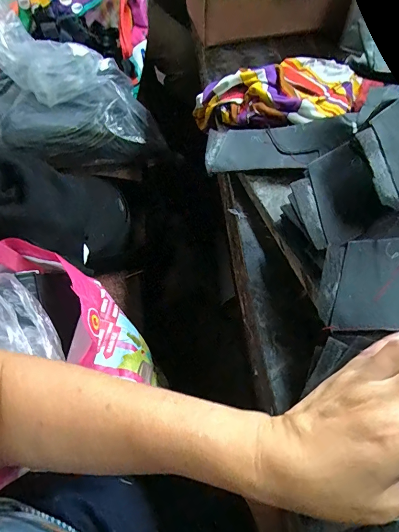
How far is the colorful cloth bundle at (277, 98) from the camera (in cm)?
54.2
